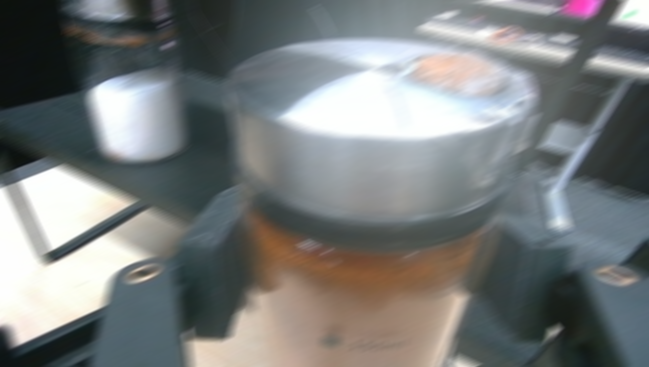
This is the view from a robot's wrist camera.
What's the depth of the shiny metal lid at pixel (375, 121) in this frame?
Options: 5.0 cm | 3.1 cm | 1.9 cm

5.0 cm

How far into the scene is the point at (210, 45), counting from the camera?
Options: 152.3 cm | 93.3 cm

152.3 cm

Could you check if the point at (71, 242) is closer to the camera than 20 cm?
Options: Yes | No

No

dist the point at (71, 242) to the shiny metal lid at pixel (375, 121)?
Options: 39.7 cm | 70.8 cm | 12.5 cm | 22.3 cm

39.7 cm

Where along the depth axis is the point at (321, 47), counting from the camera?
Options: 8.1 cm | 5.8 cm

8.1 cm

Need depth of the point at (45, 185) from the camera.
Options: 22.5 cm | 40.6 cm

40.6 cm

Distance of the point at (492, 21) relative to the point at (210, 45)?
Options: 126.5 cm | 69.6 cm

126.5 cm

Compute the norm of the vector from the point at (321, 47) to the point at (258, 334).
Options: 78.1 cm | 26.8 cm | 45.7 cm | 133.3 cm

26.8 cm

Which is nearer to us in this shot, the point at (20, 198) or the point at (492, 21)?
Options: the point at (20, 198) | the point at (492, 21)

the point at (20, 198)

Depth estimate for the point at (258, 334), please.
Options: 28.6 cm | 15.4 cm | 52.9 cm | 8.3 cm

28.6 cm

